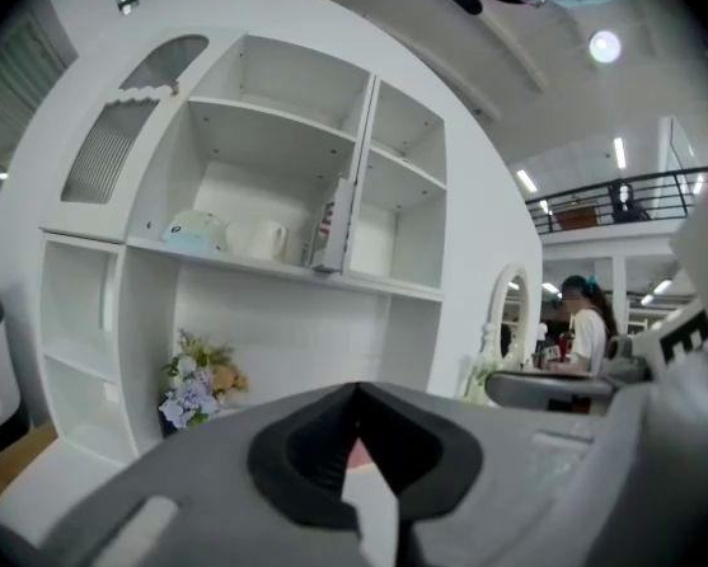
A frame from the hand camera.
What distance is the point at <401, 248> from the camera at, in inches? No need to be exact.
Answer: Close to 26 inches.
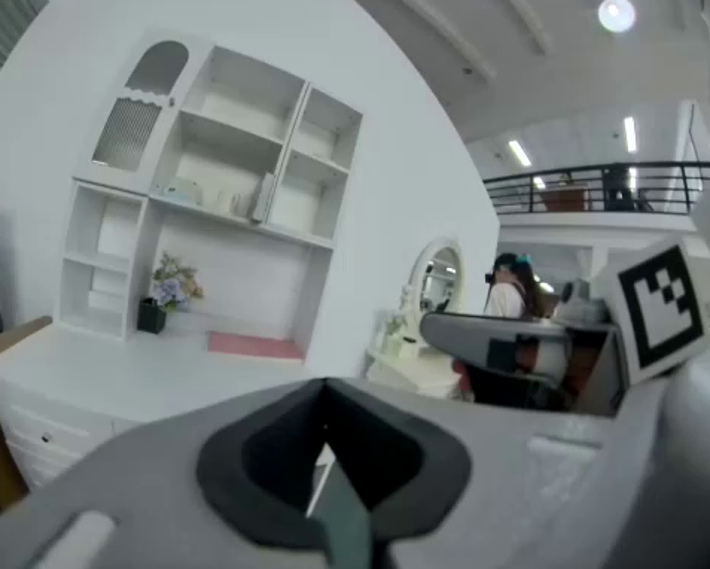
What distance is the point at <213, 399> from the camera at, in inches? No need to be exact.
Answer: Close to 20 inches.
